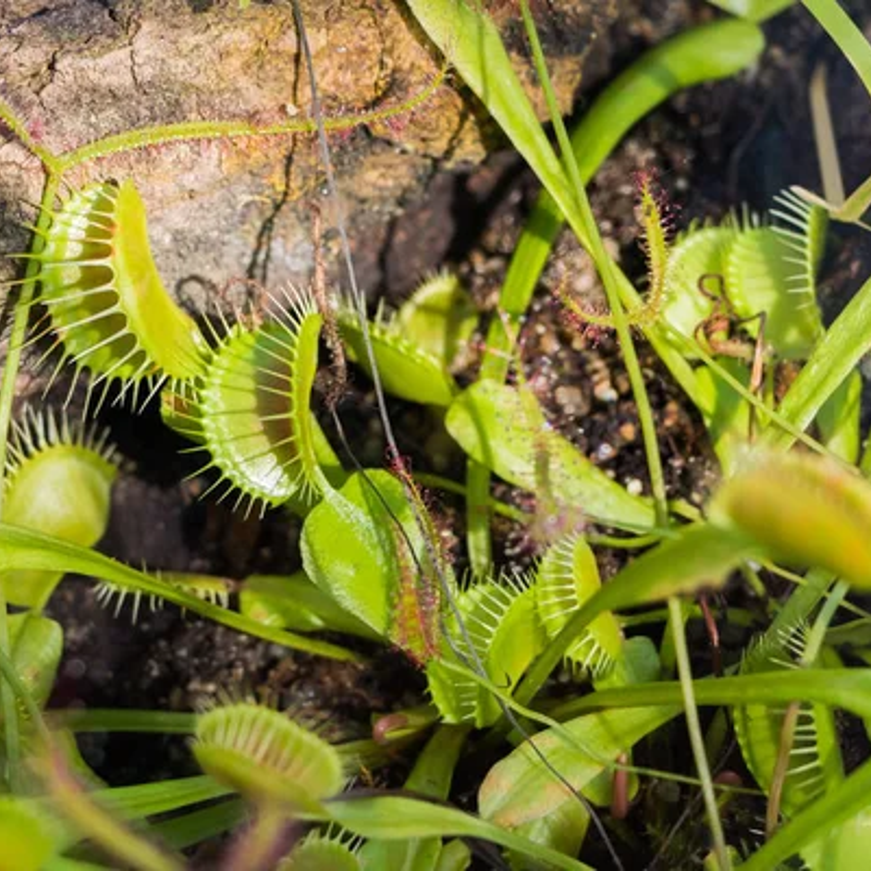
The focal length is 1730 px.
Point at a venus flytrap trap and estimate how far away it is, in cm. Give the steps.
Position in the image: (114, 292)
Opposite edges: (70, 197), (155, 390)
Size in pixels = sqrt((155 - 70)^2 + (390 - 197)^2) = 211 px
True size: about 2.5 cm
Distance = focal length * true size / size in pixels = 1730 * 2.5 / 211 = 20.5 cm
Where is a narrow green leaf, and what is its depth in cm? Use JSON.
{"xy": [802, 687], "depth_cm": 17.4}
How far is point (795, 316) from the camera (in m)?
0.23
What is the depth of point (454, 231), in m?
0.25
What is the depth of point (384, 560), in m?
0.20
